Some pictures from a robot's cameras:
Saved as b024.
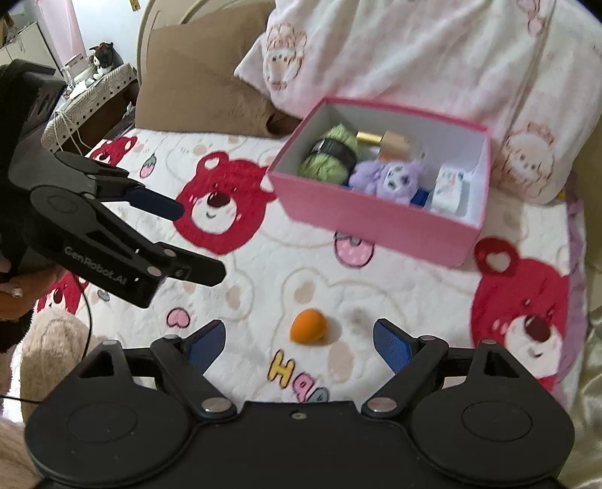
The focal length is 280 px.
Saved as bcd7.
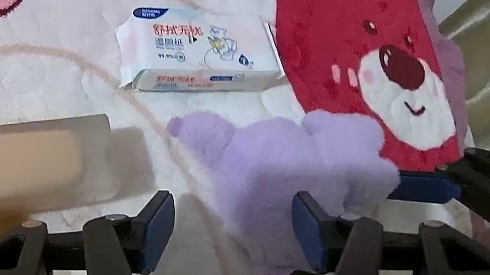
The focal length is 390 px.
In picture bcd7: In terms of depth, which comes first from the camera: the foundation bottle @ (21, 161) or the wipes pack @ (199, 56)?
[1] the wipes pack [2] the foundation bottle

2

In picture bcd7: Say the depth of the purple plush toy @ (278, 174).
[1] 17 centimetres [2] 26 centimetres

1

